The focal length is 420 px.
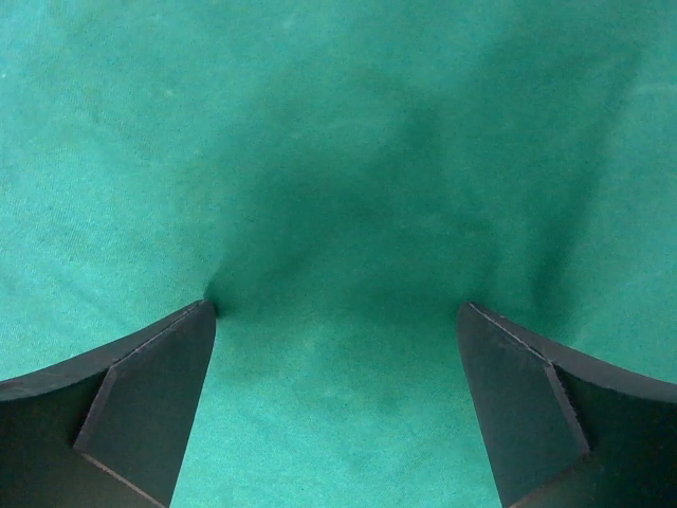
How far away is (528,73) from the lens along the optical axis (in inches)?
4.82

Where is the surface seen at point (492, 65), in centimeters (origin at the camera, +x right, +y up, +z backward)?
(4.6, 5.5, -12.2)

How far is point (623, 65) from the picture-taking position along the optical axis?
121 millimetres

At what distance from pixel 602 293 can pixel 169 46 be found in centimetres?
16.4

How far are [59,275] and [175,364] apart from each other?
0.071 meters

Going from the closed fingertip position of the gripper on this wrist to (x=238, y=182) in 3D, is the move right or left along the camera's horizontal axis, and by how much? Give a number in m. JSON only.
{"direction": "left", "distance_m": 0.029}

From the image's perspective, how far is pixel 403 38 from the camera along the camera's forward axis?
0.120 m

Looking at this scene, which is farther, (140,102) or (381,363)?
(381,363)

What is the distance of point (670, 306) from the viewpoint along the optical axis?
147mm

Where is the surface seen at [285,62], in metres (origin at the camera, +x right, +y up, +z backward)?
(-0.015, 0.057, -0.124)

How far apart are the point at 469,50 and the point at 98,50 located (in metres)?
0.111

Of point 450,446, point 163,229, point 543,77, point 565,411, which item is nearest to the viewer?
point 565,411

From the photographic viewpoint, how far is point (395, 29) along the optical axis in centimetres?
12.0

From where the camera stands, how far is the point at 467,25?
119 millimetres

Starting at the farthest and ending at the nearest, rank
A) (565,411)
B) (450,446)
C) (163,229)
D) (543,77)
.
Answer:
(450,446), (163,229), (543,77), (565,411)

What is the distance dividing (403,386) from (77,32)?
162mm

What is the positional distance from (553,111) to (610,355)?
0.307 ft

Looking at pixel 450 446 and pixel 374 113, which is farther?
pixel 450 446

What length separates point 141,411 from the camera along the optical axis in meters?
0.096

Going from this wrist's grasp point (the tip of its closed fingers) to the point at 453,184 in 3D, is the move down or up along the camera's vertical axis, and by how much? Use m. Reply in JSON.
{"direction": "up", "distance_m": 0.041}

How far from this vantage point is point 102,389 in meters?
0.081

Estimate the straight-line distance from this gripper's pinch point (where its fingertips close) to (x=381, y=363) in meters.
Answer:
0.033

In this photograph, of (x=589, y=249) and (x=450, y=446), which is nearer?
(x=589, y=249)

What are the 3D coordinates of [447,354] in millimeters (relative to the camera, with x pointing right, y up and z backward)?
(42, -38, -157)

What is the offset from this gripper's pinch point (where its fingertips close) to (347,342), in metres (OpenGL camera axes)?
(0.007, -0.015, -0.007)

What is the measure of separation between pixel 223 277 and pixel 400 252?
0.207ft

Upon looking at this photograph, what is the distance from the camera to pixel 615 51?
12.0 centimetres
